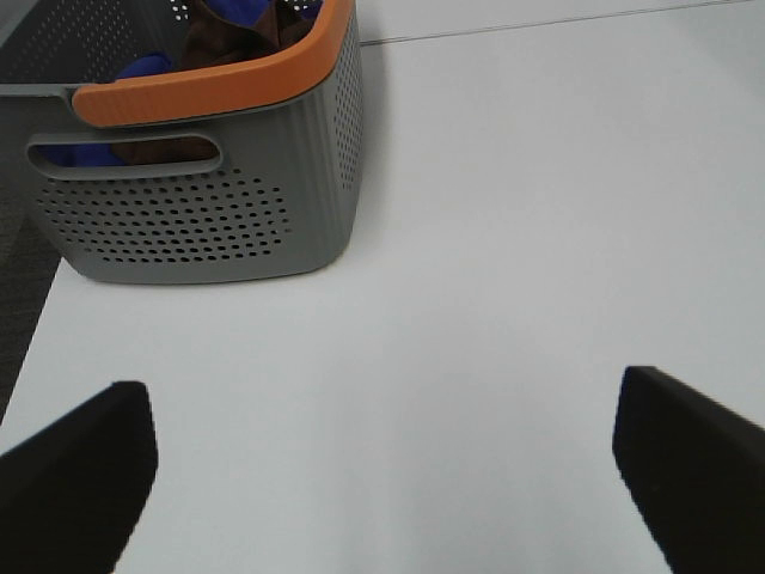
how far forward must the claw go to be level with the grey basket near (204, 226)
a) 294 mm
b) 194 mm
a)

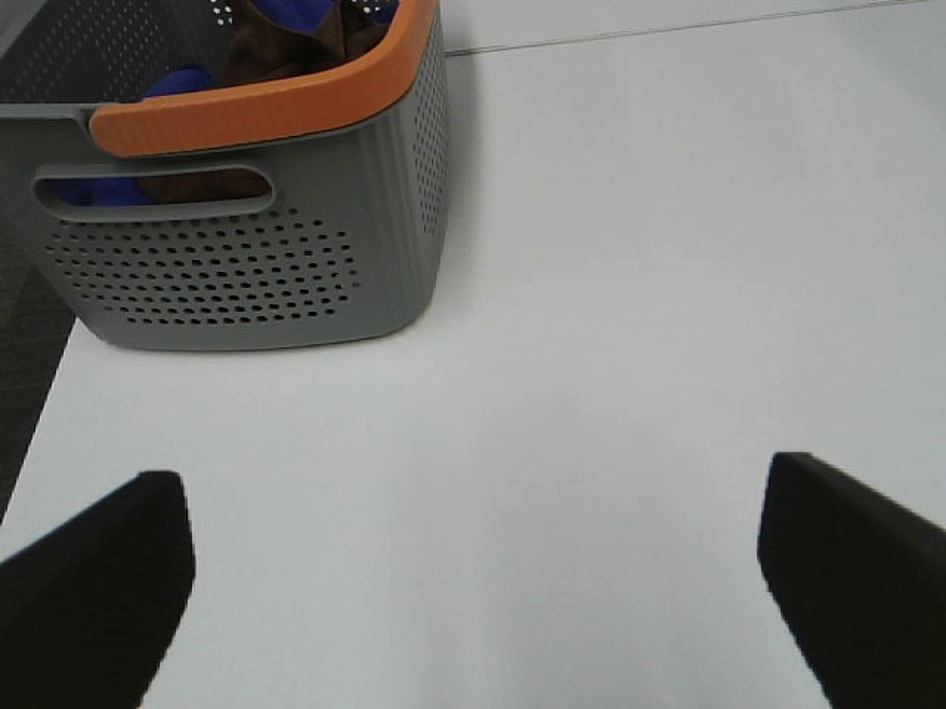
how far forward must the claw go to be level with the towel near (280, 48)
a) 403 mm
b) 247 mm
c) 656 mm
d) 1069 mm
a)

